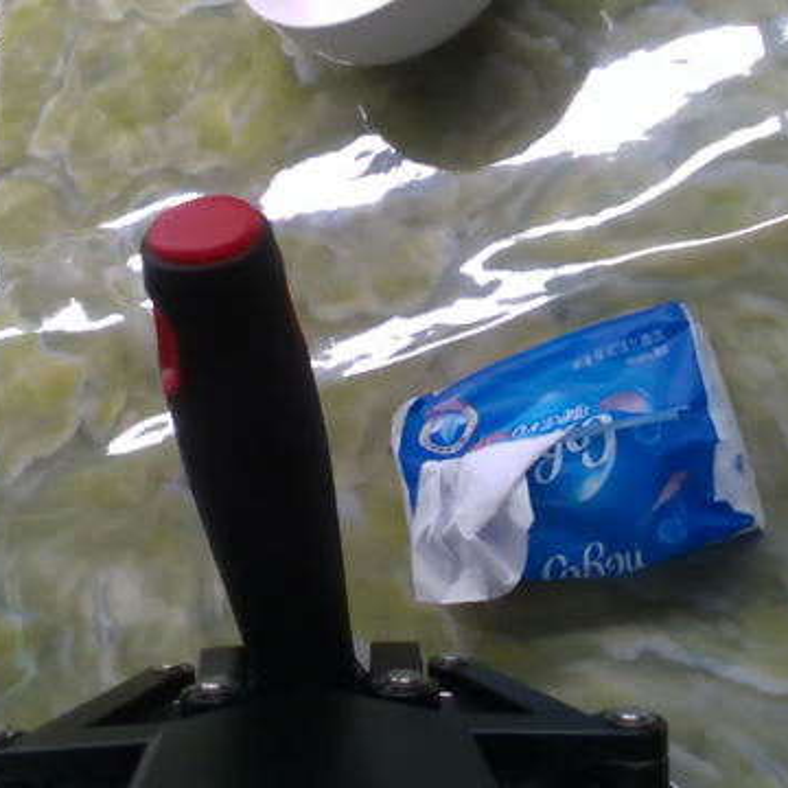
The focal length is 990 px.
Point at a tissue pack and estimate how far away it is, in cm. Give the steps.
Position in the image: (574, 469)
Edge pixels: (410, 516), (729, 409)
Size in pixels = √((729 - 410)² + (516 - 409)²) = 336 px
Physical size ≈ 14.1 cm
Depth = focal length × physical size / size in pixels = 990 × 14.1 / 336 = 41.5 cm
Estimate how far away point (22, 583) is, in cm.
62.1
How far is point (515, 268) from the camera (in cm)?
50.9
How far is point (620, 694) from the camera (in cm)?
42.3
